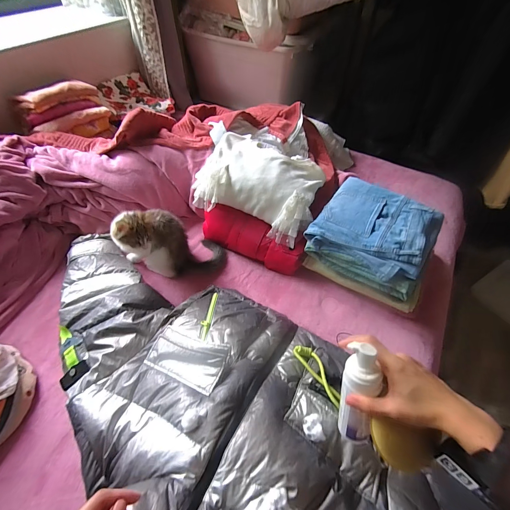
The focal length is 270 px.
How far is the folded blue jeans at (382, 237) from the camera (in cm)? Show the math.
Endpoints: (319, 213), (425, 261)
Real size ≈ 28.9 cm
Size in pixels = sqrt((425 - 319)^2 + (261 - 213)^2) = 116 px
Distance = focal length * real size / size in pixels = 270 * 28.9 / 116 = 67.3 cm
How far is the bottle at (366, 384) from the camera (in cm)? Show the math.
Endpoints: (366, 343), (356, 441)
Real size ≈ 13.3 cm
Size in pixels = sqrt((366 - 356)^2 + (441 - 343)^2) = 99 px
Distance = focal length * real size / size in pixels = 270 * 13.3 / 99 = 36.3 cm
